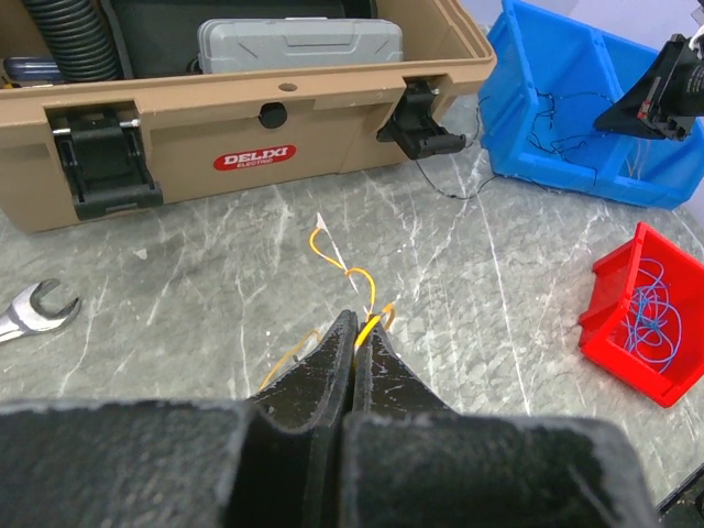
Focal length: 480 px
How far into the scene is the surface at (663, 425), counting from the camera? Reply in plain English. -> The camera's distance to the surface at (663, 425) comes out to 527 mm.
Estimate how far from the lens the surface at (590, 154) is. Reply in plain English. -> The surface at (590, 154) lies at roughly 618 mm from the camera.
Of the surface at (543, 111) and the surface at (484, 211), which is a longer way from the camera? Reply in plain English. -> Between the surface at (543, 111) and the surface at (484, 211), the object deeper in the scene is the surface at (543, 111).
